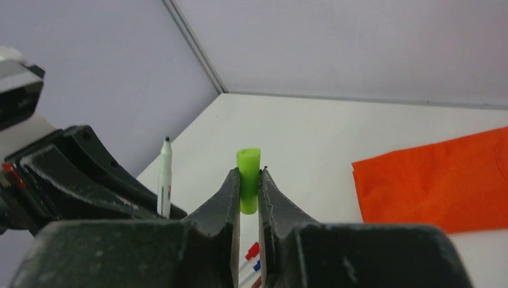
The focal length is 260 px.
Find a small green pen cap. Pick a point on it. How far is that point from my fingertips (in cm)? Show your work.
Where the fingertips would meet: at (249, 174), depth ≈ 15.0 cm
Small green pen cap: at (247, 155), depth ≈ 13.4 cm
Forward = object depth - fingertip depth = 13.4 - 15.0 = -1.6 cm
Right of the fingertips ≈ -0.1 cm
Down from the fingertips ≈ -1.1 cm
Distance = √(forward² + right² + down²) = √((-1.6)² + (-0.1)² + (-1.1)²) = 1.9 cm
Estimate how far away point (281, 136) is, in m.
0.661
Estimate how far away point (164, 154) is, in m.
0.186
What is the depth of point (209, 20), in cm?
78.5
